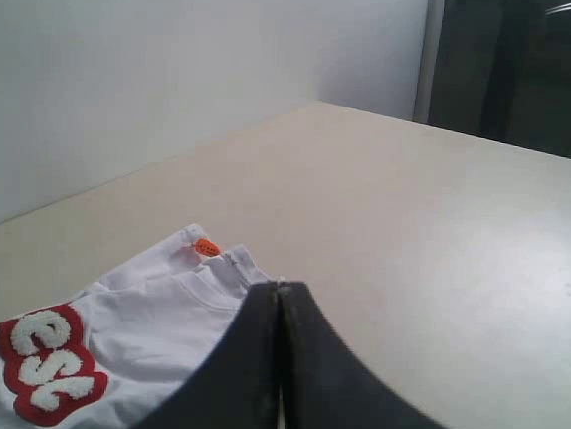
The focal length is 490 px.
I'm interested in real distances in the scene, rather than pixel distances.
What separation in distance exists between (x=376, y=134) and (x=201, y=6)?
1.306 feet

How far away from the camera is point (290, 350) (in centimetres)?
8.8

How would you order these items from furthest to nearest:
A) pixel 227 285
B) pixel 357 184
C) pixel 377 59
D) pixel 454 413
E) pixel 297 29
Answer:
pixel 377 59 > pixel 297 29 > pixel 357 184 > pixel 227 285 > pixel 454 413

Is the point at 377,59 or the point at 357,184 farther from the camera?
the point at 377,59

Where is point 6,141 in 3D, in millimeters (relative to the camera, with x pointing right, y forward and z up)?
(-364, 632, 95)

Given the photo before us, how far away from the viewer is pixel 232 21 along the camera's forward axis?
847 millimetres

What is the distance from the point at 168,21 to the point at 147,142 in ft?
0.64

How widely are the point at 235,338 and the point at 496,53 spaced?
1.74 metres

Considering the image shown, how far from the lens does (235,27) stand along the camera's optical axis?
858 millimetres

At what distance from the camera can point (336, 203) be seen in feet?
2.33

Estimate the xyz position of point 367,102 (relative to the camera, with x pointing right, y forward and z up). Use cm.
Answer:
(22.3, 132.2, 30.5)

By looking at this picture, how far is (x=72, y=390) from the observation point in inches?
15.03

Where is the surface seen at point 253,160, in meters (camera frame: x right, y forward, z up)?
(-0.056, 0.843, 0.093)

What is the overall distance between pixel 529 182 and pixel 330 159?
309mm

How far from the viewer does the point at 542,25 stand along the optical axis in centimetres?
147.2

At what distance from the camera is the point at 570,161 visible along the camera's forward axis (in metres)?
0.84

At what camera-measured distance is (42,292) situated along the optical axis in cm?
54.1

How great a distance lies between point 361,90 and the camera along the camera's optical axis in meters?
1.27

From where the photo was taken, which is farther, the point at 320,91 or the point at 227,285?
the point at 320,91

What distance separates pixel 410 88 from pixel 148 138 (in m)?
0.95

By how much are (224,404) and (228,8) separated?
0.85m

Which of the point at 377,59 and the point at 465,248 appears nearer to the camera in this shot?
the point at 465,248

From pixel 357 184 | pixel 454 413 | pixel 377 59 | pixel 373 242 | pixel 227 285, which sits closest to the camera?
pixel 454 413
